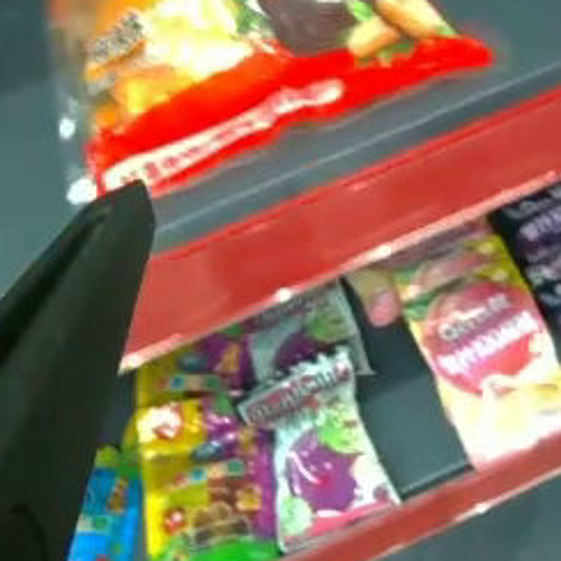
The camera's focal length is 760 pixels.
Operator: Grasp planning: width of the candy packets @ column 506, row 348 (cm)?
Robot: 11.2 centimetres
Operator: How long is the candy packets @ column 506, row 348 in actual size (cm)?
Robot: 20.1 centimetres
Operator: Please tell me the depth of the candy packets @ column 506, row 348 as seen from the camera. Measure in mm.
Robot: 678 millimetres
